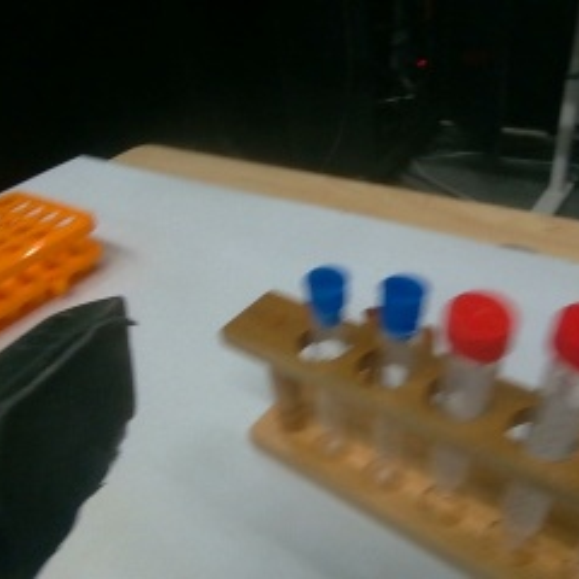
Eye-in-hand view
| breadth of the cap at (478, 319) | 1.7 cm. |
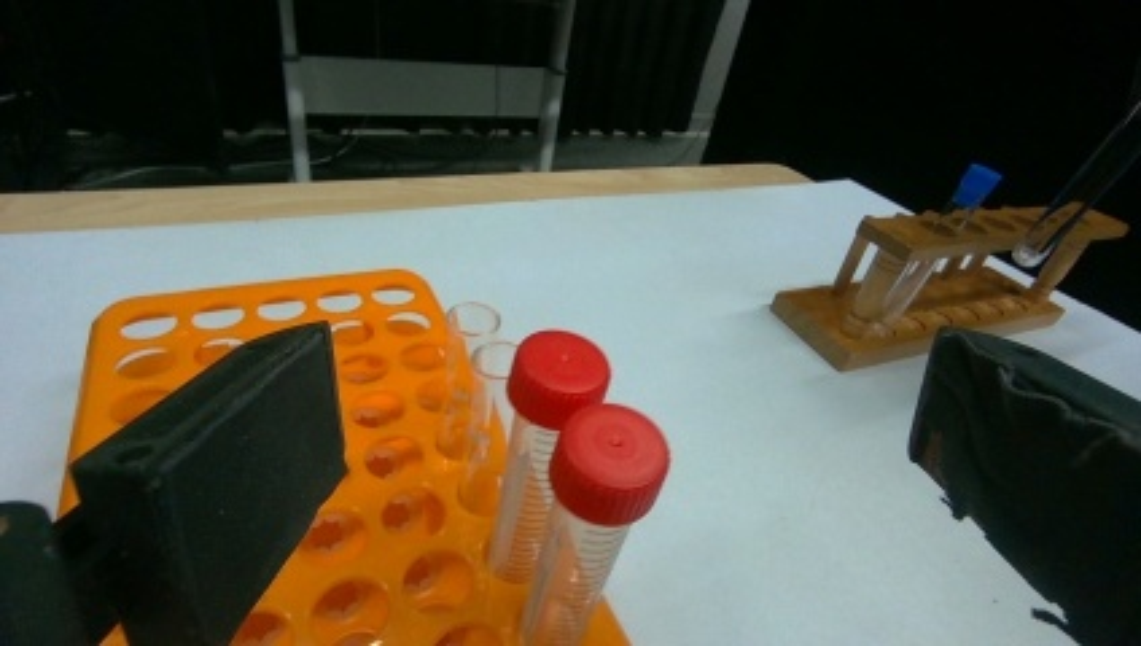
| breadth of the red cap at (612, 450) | 1.9 cm. |
